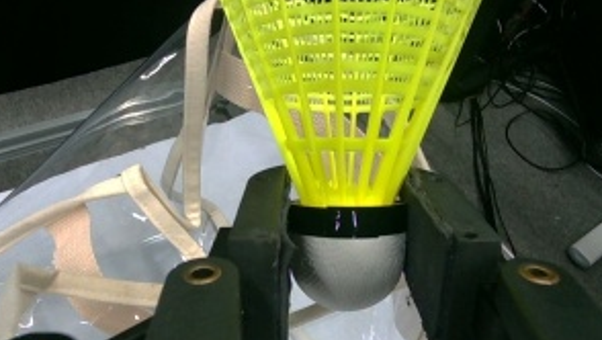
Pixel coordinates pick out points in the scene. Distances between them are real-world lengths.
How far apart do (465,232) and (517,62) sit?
1837 mm

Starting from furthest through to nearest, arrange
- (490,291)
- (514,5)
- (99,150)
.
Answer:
(514,5)
(99,150)
(490,291)

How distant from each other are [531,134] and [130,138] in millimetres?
1552

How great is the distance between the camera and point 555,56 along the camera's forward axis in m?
1.61

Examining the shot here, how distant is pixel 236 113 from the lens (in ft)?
1.44

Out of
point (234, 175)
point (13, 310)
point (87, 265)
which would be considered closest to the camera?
point (13, 310)

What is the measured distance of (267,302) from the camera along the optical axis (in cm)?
7.5

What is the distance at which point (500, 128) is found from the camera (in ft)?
4.96

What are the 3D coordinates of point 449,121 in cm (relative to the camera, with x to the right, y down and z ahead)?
(49.9, -16.1, 148.9)

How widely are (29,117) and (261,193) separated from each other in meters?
1.36

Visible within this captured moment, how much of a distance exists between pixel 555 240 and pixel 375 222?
1.38 metres

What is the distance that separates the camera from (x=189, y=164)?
26.5 centimetres

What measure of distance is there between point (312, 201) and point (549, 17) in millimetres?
1798

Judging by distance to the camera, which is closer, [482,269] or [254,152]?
[482,269]

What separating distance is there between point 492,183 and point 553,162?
275 mm

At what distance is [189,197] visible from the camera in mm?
276

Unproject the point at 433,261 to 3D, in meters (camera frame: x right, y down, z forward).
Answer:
(0.024, 0.016, 0.079)

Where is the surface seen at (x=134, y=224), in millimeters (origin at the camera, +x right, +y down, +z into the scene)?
(-96, 31, 257)

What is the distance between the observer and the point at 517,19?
156.8cm

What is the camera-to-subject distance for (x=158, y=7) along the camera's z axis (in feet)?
2.49

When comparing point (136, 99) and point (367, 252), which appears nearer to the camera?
point (367, 252)

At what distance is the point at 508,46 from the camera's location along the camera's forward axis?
62.74 inches

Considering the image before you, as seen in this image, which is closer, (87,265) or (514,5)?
(87,265)
